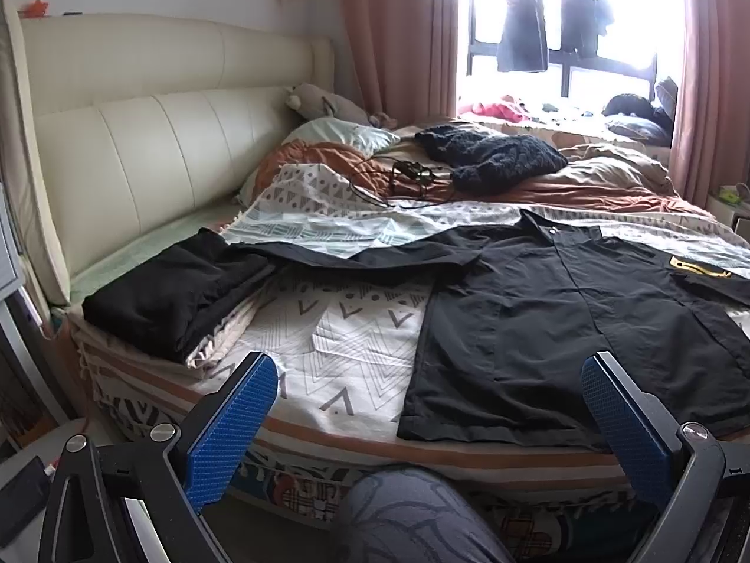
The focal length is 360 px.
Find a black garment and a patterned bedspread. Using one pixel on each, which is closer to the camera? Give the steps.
Black garment: at (488, 163), depth: about 118.0 cm
Patterned bedspread: at (340, 339), depth: about 48.5 cm
Depths: 48.5 < 118.0
Closer to the camera: patterned bedspread
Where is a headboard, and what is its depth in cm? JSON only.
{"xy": [127, 123], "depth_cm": 67.2}
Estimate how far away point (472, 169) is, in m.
1.22
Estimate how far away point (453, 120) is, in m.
1.79
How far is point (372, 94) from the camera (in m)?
1.84
